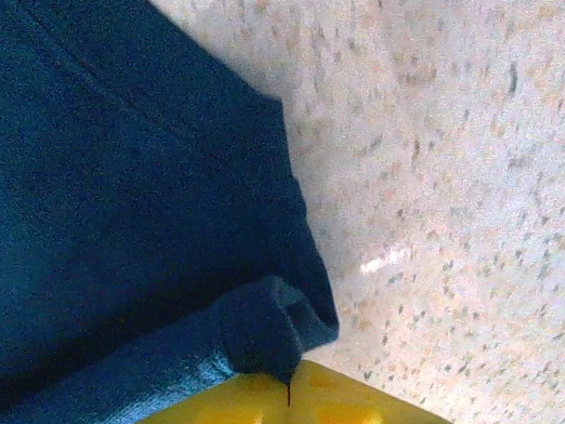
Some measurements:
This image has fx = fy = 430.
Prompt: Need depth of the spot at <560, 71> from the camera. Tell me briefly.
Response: 0.120 meters or so.

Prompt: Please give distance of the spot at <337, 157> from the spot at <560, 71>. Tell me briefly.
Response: About 0.067 meters, straight-line.

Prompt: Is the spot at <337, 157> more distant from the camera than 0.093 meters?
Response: yes

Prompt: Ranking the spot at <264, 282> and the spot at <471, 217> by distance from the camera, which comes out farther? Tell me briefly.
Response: The spot at <471, 217> is the more distant one.

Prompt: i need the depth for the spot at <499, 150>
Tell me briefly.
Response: It's about 0.127 meters away.

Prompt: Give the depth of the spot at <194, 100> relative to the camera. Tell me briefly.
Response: It's roughly 0.114 meters from the lens.

